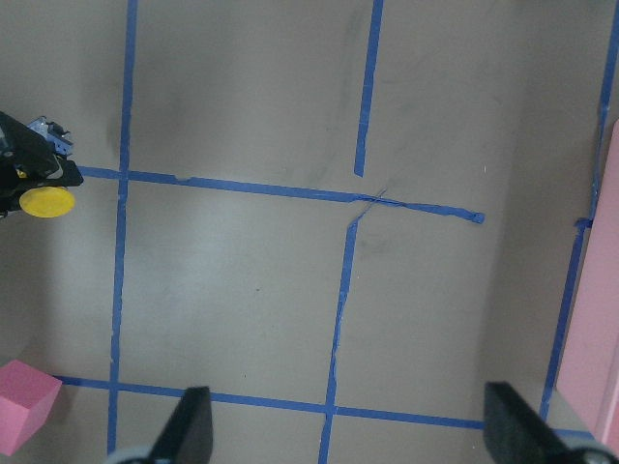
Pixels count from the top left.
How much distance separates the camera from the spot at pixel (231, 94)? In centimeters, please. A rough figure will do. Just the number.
45
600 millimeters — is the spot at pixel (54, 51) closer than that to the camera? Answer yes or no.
Yes
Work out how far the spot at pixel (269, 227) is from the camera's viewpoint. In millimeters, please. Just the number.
470
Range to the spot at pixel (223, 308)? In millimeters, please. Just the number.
483
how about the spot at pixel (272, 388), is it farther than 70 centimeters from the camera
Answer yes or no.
No
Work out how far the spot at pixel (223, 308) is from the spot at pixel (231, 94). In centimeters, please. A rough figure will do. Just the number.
22
